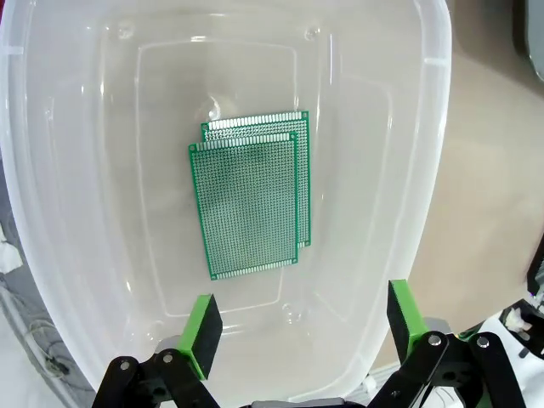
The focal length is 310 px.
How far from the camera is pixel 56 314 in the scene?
125mm

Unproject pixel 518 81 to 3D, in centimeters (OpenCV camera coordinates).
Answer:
(32.1, -16.6, 28.4)

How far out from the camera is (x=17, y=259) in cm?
100.2

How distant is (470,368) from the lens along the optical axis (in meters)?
0.079

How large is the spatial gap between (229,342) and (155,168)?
203mm

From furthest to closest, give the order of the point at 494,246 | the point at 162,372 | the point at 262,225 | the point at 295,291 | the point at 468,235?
1. the point at 494,246
2. the point at 468,235
3. the point at 295,291
4. the point at 262,225
5. the point at 162,372

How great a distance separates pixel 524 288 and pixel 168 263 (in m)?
0.754

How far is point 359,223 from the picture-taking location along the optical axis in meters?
0.225

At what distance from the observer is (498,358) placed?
0.072 m

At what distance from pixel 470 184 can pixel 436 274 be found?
13.1 centimetres

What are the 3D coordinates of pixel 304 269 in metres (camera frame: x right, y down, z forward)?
(0.032, 0.059, 0.293)

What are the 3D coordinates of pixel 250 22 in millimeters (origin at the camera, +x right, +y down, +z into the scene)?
(-15, -131, 190)

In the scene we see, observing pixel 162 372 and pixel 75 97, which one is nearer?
pixel 162 372

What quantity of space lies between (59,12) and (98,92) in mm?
69

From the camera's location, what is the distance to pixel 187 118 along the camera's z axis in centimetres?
20.6

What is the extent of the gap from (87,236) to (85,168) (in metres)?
0.057

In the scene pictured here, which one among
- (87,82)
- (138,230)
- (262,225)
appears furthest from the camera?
(262,225)

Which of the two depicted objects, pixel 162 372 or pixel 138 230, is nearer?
pixel 162 372

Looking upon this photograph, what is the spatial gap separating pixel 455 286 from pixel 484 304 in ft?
0.549

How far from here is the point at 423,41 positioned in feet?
0.444

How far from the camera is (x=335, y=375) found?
246 millimetres

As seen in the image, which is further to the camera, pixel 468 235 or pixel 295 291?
pixel 468 235

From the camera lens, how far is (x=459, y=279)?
402 millimetres
